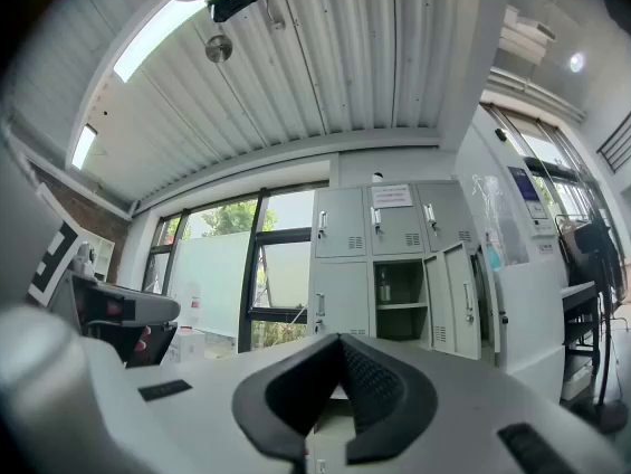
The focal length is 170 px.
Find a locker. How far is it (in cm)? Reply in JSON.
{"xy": [340, 227], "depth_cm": 89.8}
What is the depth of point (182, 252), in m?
2.11
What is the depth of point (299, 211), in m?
1.96
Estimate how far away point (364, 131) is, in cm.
160.5
